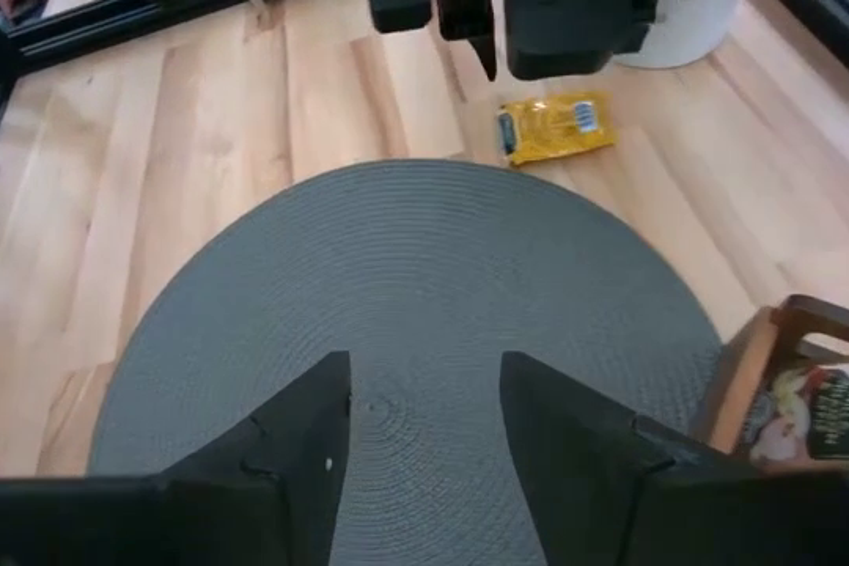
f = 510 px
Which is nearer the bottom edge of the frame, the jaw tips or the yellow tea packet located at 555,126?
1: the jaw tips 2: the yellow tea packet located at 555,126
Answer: 1: the jaw tips
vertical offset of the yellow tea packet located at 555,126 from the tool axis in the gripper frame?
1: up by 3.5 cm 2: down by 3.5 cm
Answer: 1: up by 3.5 cm
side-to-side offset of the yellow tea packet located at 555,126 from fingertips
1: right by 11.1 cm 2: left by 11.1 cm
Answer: 1: right by 11.1 cm
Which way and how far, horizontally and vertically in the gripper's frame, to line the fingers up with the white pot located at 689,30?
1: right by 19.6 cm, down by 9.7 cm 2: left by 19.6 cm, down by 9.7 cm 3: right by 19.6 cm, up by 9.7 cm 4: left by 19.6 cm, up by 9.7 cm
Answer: 3: right by 19.6 cm, up by 9.7 cm
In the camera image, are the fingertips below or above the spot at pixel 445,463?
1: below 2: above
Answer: 2: above
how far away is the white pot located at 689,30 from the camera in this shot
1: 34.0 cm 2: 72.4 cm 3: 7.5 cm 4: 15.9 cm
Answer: 1: 34.0 cm
